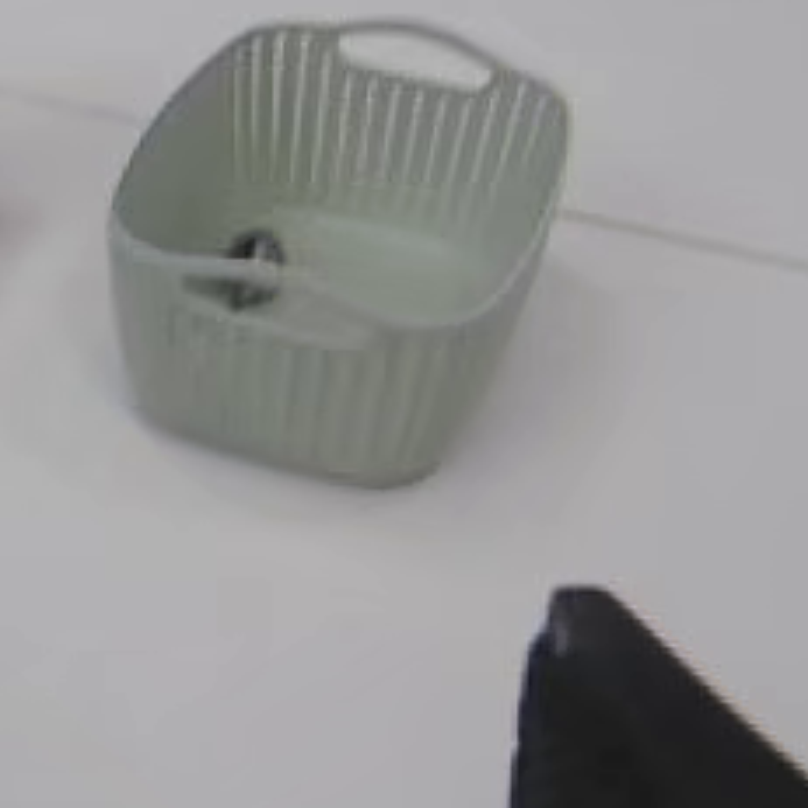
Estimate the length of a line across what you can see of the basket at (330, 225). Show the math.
Physical size ≈ 16.2 cm
Edges: (127, 171), (522, 303)
Size in pixels = √((522 - 127)² + (303 - 171)²) = 416 px
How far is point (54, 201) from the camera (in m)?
0.79
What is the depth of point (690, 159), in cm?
85.9
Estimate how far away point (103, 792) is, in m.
0.52
